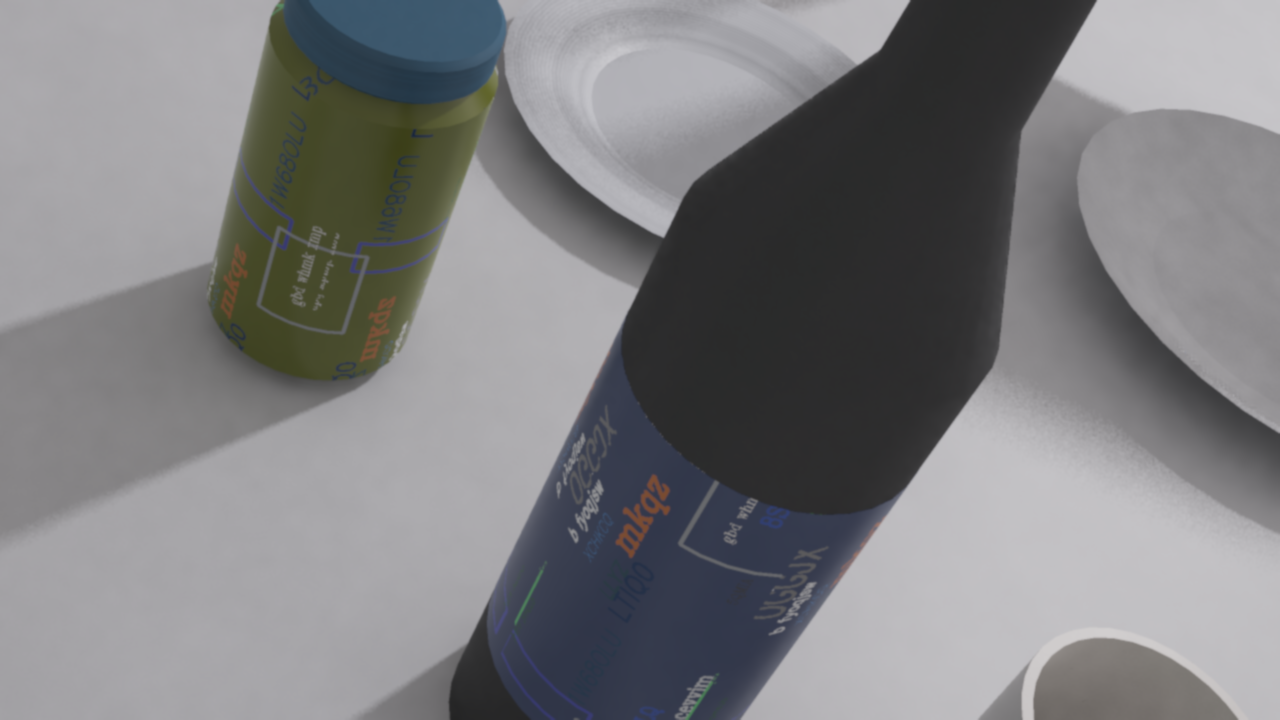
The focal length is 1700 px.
**Question:** Camera distance of the jar at (350, 177)?
**Answer:** About 480 mm

**Question:** Camera distance of the spot at (818, 529)?
**Answer:** About 373 mm

**Question:** Camera distance of the spot at (1193, 52)?
**Answer:** About 917 mm

**Question:** Camera distance of the spot at (530, 533)?
**Answer:** About 429 mm

**Question:** Camera distance of the spot at (702, 348)?
**Answer:** About 351 mm

**Question:** Camera distance of the spot at (323, 182)?
**Answer:** About 483 mm

**Question:** How far does the camera sit from the spot at (1191, 36)?
**Answer:** About 929 mm

